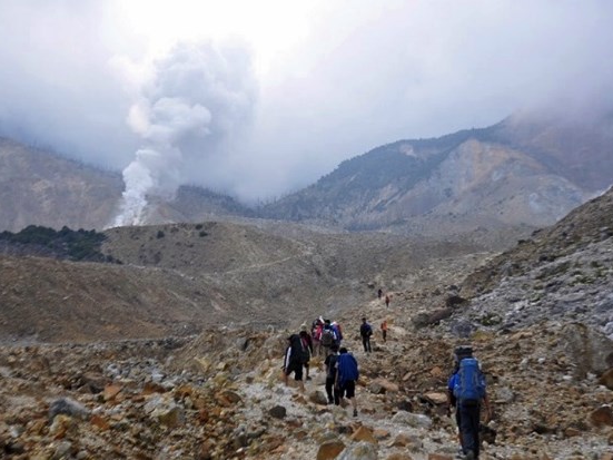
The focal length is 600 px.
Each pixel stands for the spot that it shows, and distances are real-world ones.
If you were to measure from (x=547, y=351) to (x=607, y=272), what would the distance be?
6.22m

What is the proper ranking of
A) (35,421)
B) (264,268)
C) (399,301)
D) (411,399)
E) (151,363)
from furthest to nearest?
(264,268), (399,301), (151,363), (411,399), (35,421)

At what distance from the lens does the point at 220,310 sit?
164 ft

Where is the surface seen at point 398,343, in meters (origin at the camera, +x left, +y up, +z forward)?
(-2.99, -3.68, 19.40)

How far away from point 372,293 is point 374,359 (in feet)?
124

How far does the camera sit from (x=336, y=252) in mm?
73054

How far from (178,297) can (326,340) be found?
117 ft

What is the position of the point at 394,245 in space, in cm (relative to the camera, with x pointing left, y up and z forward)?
(-1084, -193, 7384)

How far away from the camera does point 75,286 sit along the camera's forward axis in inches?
1640

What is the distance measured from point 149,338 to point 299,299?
23.6 m

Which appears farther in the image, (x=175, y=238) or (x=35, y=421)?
(x=175, y=238)

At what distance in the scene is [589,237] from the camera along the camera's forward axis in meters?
24.8

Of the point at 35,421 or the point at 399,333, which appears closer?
the point at 35,421

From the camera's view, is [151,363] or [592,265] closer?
[592,265]

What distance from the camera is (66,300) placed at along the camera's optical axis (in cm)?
3917

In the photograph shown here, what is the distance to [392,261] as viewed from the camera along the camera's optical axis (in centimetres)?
6832

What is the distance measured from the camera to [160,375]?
1942 cm

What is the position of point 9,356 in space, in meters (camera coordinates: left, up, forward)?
(10.90, -4.65, 21.76)

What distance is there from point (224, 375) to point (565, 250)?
15.3 m

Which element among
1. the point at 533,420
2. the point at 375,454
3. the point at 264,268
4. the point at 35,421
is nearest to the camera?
the point at 375,454

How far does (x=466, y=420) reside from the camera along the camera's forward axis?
8029 mm

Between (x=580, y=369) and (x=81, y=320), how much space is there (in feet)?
106

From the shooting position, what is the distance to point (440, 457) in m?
7.50
